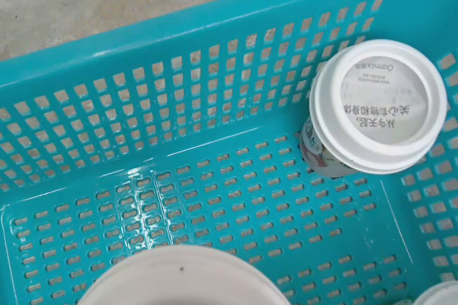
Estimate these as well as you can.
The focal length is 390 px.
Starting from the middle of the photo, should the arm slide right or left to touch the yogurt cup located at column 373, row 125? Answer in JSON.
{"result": "right"}

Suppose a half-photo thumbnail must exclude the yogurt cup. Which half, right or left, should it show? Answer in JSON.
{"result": "left"}

